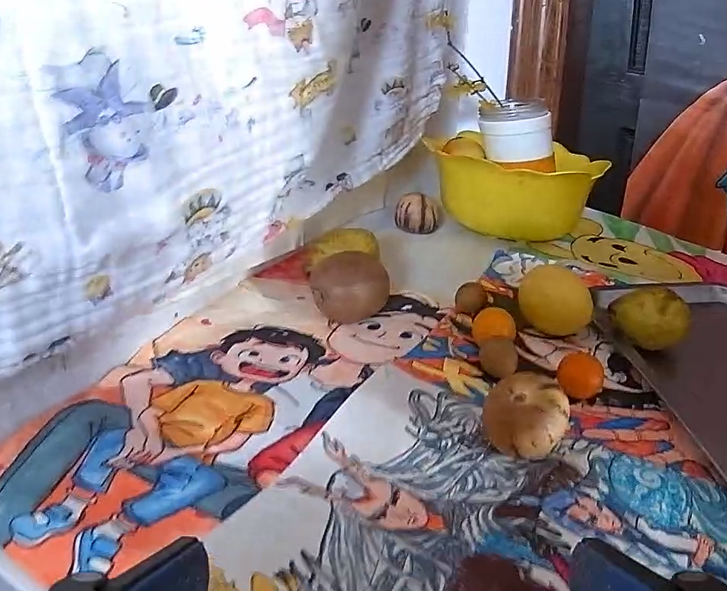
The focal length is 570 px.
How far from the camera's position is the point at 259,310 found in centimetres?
45.5

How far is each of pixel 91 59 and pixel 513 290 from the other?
16.13 inches

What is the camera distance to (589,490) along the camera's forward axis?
10.91 inches

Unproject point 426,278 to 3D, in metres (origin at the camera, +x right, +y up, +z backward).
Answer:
(0.060, 0.017, -0.543)

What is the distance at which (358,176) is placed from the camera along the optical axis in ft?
1.772

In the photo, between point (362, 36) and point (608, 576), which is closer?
point (608, 576)

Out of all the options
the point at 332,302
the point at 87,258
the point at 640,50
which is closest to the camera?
the point at 87,258

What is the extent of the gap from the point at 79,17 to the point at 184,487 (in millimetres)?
244

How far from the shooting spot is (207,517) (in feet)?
0.818

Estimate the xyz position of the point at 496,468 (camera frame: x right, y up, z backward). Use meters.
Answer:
(0.074, -0.095, -0.298)

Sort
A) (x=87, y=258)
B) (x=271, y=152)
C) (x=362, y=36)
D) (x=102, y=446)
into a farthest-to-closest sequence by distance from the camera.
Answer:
(x=362, y=36), (x=271, y=152), (x=102, y=446), (x=87, y=258)

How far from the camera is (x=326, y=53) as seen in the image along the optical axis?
399 millimetres

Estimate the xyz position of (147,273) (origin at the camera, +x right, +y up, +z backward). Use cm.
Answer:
(-12.4, 1.6, -31.1)

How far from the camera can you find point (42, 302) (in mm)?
254

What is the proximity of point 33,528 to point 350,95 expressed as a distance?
17.33 inches

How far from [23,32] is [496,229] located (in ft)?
1.703

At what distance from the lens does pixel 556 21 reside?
67.9 cm

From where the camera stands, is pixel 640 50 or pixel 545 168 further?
pixel 640 50

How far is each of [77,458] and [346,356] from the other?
0.200m

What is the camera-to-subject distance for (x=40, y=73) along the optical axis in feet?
0.725

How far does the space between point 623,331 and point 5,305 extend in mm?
422

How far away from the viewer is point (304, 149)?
0.413 meters

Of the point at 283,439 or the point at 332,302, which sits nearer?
the point at 283,439
